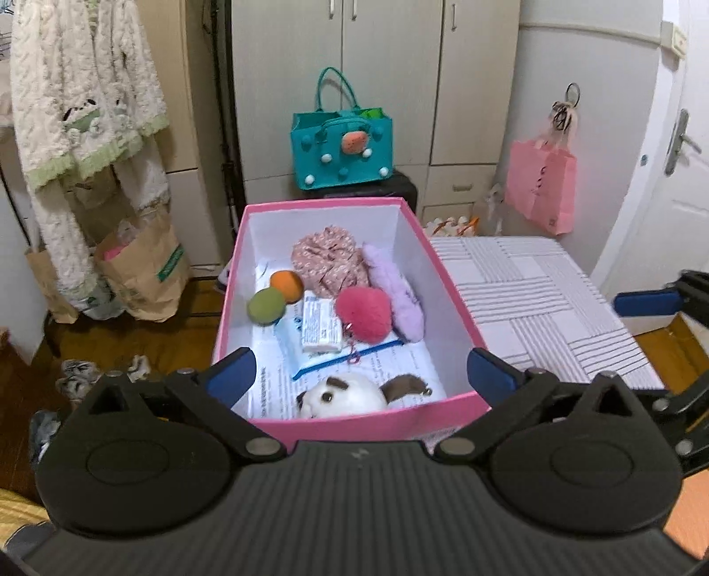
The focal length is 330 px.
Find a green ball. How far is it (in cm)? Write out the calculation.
Position in the image: (266, 307)
Edge pixels: (258, 291), (274, 322)
Size in pixels = sqrt((274 - 258)^2 + (322 - 291)^2) = 35 px
Real size ≈ 3.9 cm
Depth = focal length * real size / size in pixels = 330 * 3.9 / 35 = 36.8 cm
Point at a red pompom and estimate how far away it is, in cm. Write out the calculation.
Position in the image: (364, 313)
Edge pixels: (363, 286), (363, 341)
Size in pixels = 341 - 286 = 55 px
Real size ≈ 5.6 cm
Depth = focal length * real size / size in pixels = 330 * 5.6 / 55 = 33.6 cm
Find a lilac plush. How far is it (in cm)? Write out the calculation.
Position in the image: (397, 293)
Edge pixels: (369, 244), (420, 340)
Size in pixels = sqrt((420 - 369)^2 + (340 - 244)^2) = 109 px
Real size ≈ 11.9 cm
Depth = focal length * real size / size in pixels = 330 * 11.9 / 109 = 36.0 cm
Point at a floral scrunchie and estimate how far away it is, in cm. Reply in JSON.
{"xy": [328, 257], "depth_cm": 36.4}
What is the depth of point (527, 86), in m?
0.984
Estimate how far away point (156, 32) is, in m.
0.690
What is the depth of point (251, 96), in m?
0.864
